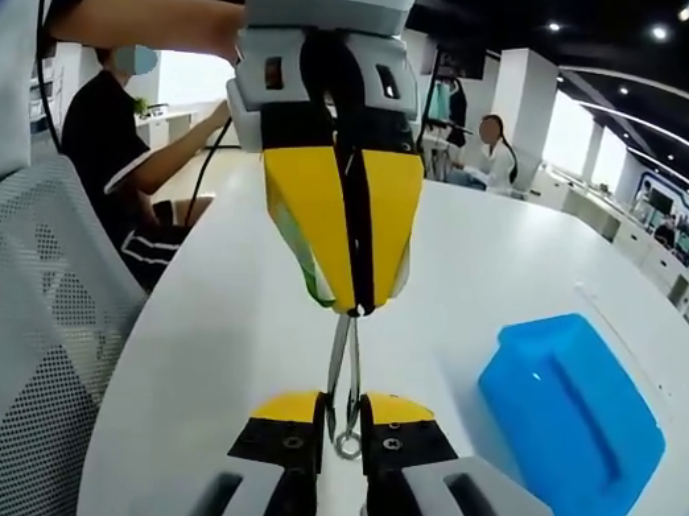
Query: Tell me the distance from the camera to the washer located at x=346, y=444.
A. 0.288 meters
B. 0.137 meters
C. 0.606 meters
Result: B
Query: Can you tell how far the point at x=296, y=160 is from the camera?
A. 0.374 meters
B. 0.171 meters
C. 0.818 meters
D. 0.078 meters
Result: D
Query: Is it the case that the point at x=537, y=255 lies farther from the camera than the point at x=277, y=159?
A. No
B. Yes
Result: B
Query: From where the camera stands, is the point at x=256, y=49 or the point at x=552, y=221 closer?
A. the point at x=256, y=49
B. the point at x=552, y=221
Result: A
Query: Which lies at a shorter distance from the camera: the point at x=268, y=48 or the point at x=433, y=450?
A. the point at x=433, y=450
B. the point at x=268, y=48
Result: A
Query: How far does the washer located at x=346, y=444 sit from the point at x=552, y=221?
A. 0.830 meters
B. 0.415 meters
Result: A
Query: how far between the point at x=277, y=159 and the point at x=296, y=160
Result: 0.006 meters
